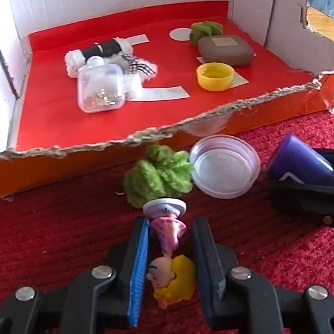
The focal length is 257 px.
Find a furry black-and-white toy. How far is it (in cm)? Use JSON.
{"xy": [102, 53], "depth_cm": 21.1}
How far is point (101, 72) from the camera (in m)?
0.184
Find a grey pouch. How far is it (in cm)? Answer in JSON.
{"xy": [225, 49], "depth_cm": 21.4}
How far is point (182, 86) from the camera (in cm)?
20.6
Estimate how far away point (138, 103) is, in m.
0.190
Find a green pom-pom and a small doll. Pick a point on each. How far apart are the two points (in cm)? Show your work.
Green pom-pom: pixel (159, 178), depth ~ 12.3 cm
Small doll: pixel (170, 267), depth ~ 10.7 cm
Offset in the image plane ~ 4.0 cm
Depth offset = 12.3 - 10.7 = 1.6 cm
Distance = sqrt(offset in the image plane**2 + depth offset**2) = sqrt(4.0**2 + 1.6**2) = 4.3 cm
